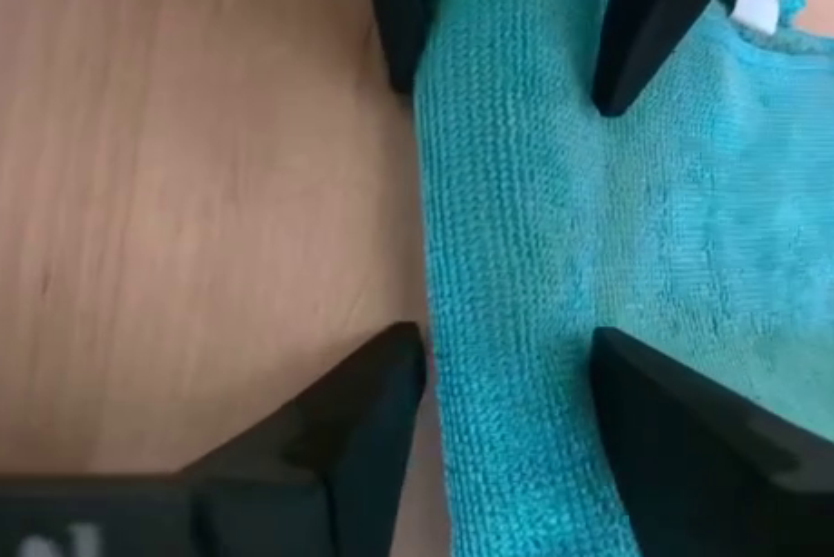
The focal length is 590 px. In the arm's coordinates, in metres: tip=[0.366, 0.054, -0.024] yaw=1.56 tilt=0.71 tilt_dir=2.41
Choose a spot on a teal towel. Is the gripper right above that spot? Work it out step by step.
Teal towel: pixel (659, 222)
Spot straight below the gripper: (510, 358)
Offset right in the image ≈ 0.036 m
Offset up in the image ≈ 0.029 m
Image right, in the arm's axes = (cos(yaw), sin(yaw)) = (cos(1.56), sin(1.56)) = (0.011, 1.000)
Image up, in the arm's axes = (-sin(yaw), cos(yaw)) = (-1.000, 0.011)
Move = offset right × image right + offset up × image up = 0.036 × (0.011, 1.000) + 0.029 × (-1.000, 0.011) = (-0.029, 0.036) m
Target = tip + move = (0.366, 0.054) + (-0.029, 0.036) = (0.337, 0.090) m
Length of the move = √((-0.029)² + 0.036²) = 0.046 m
Lined up (within 0.02 m)? 0.046 ≥ 0.02, so no
